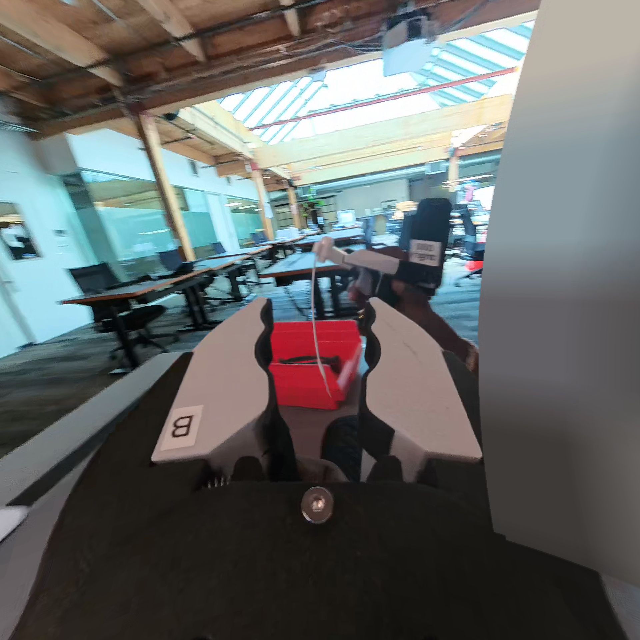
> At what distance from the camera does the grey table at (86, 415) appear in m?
0.610
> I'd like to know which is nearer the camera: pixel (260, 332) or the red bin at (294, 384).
pixel (260, 332)
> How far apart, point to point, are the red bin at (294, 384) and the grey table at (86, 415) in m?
0.507
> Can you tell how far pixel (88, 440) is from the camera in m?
0.522
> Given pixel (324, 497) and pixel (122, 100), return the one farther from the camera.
pixel (122, 100)
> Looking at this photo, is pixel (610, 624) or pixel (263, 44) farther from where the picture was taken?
pixel (263, 44)
